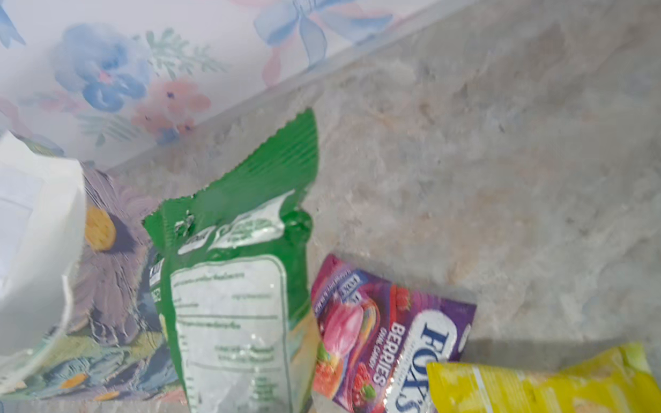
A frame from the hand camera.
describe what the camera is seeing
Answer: A few colorful snack or candy packets, including green, purple and yellow ones, lie on a mottled gray surface next to a floral-patterned backdrop and a white object at the left edge.
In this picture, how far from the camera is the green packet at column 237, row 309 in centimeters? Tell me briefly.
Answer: Estimated at 7 centimeters.
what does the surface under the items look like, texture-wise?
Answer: It has a mottled, stone-like gray pattern.
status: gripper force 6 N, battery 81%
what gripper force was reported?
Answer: 6 N
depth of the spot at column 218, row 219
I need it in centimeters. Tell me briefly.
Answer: About 8 centimeters.
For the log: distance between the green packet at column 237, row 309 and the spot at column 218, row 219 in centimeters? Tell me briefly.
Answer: roughly 2 centimeters
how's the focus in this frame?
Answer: Soft and a bit blurry
